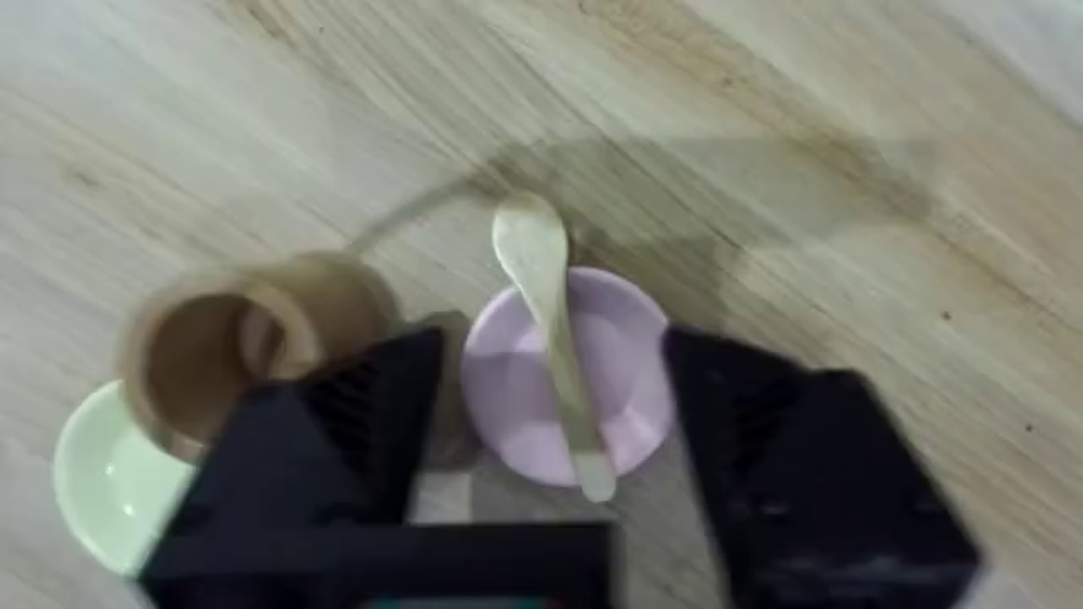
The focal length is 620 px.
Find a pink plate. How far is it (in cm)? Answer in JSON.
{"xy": [618, 320], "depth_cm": 22.0}
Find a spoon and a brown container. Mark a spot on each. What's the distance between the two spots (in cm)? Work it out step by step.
Spoon: pixel (528, 227), depth ≈ 21.7 cm
Brown container: pixel (246, 327), depth ≈ 21.1 cm
Gap in the image plane ≈ 10.2 cm
Depth gap = 21.7 - 21.1 = 0.6 cm
Total distance = sqrt(gap in the image plane^2 + depth gap^2) = sqrt(10.2^2 + 0.6^2) = 10.2 cm
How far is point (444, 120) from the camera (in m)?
0.222
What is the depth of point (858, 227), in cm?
22.4
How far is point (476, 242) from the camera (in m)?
0.226
